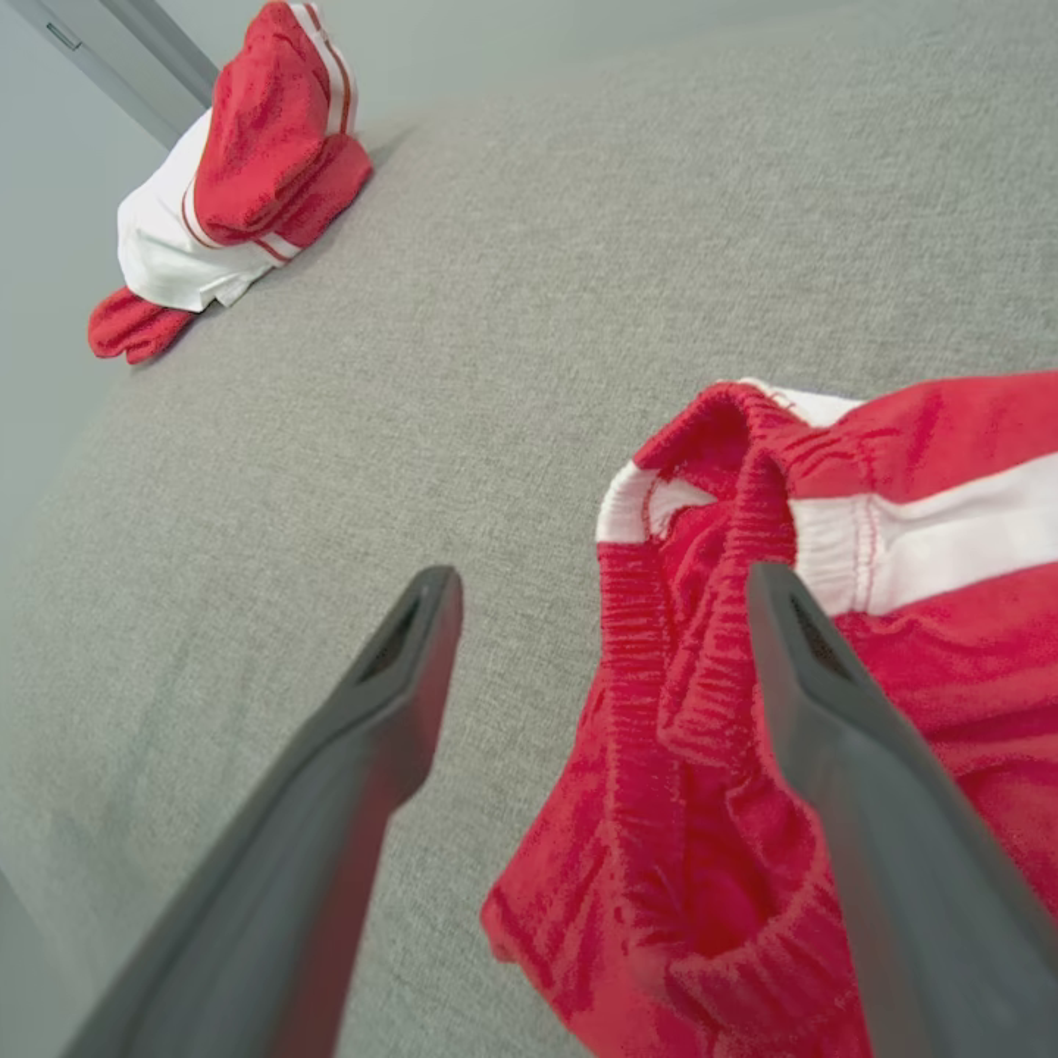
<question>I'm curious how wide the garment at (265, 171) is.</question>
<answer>90 mm</answer>
